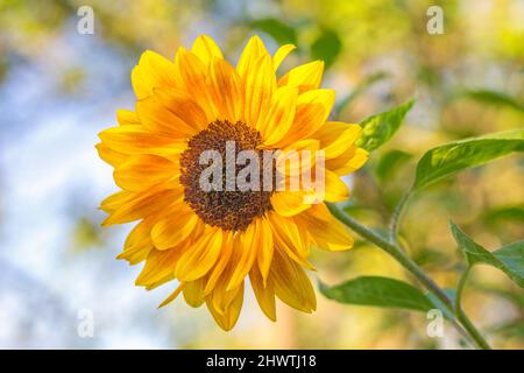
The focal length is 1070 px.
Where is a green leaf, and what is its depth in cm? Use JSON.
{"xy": [379, 294], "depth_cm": 59.1}
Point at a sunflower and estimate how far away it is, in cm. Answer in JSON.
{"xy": [225, 217], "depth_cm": 56.2}
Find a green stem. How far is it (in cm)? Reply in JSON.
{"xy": [406, 266], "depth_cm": 53.0}
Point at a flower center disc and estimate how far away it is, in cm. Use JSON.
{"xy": [224, 198], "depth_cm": 56.3}
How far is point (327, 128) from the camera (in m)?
0.526
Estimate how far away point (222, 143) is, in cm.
56.0
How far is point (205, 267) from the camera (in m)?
0.546
